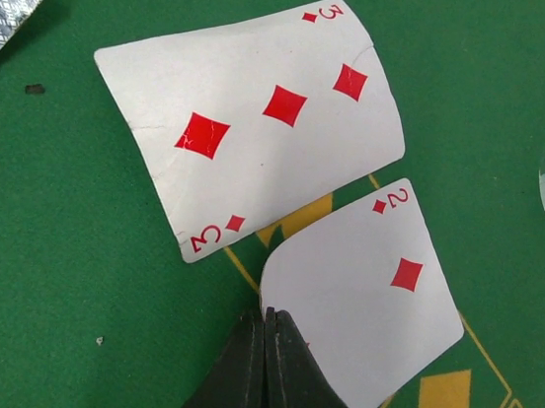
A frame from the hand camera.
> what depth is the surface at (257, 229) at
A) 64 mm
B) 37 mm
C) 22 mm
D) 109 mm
D) 109 mm
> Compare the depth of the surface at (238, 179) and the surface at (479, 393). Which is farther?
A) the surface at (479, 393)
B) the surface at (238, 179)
A) the surface at (479, 393)
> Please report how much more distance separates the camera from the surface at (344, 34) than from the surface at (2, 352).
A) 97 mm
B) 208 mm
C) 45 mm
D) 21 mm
C) 45 mm
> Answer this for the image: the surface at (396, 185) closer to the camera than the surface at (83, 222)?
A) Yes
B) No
B) No
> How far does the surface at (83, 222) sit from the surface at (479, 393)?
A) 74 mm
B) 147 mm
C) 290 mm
B) 147 mm
